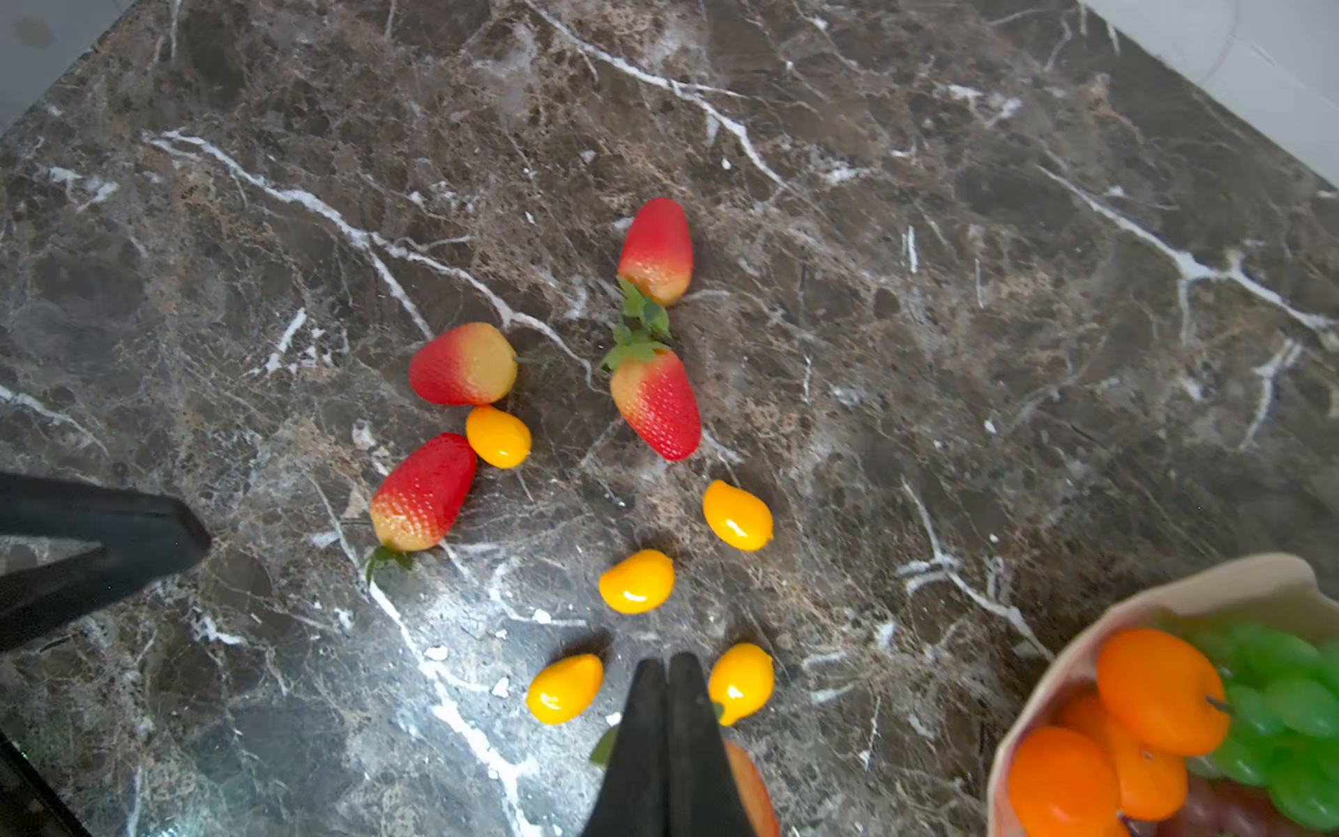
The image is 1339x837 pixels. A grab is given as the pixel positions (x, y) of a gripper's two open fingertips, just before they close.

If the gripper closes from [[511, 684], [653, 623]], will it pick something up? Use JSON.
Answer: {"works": false, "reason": "blocked"}

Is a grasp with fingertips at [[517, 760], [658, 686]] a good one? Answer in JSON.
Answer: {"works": false, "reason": "slips"}

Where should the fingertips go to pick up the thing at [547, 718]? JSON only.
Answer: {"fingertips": [[557, 633], [587, 727]]}

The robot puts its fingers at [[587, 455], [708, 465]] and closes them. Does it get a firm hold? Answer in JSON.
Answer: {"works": false, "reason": "slips"}

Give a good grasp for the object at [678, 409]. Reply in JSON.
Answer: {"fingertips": [[584, 358], [709, 276]]}

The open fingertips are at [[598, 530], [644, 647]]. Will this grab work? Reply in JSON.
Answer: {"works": true}

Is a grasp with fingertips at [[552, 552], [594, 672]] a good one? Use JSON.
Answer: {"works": false, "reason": "misses"}

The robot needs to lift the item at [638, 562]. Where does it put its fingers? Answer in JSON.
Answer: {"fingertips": [[623, 533], [658, 624]]}

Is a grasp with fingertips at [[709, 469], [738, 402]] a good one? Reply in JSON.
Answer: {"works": false, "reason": "misses"}

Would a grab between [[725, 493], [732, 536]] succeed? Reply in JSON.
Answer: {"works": false, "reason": "too_narrow"}

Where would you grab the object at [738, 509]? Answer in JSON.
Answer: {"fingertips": [[716, 559], [750, 472]]}

